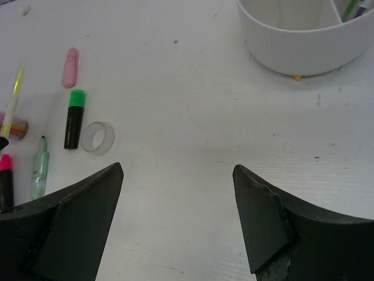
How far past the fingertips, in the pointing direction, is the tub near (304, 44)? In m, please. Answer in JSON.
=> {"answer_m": 0.120}
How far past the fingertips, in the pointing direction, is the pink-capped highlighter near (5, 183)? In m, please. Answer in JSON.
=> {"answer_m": 0.118}
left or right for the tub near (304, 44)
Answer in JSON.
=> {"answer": "right"}
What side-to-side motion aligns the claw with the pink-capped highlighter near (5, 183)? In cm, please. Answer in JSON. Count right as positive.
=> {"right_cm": -32.2}
